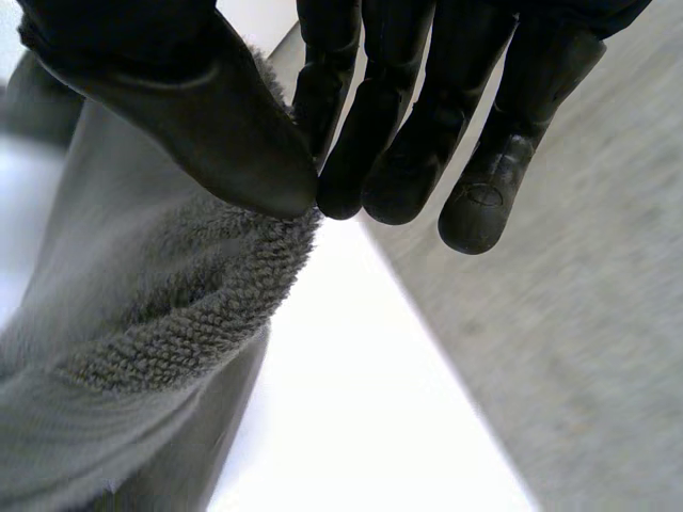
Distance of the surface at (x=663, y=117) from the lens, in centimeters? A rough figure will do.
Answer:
Maybe 61 cm.
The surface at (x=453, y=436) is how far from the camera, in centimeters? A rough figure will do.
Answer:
Around 65 cm.
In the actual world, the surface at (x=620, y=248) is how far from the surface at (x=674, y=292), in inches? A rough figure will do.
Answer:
Around 4 in, point to point.
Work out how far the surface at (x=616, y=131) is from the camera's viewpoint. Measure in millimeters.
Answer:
That's 640 mm.
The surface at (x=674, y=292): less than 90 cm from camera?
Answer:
Yes
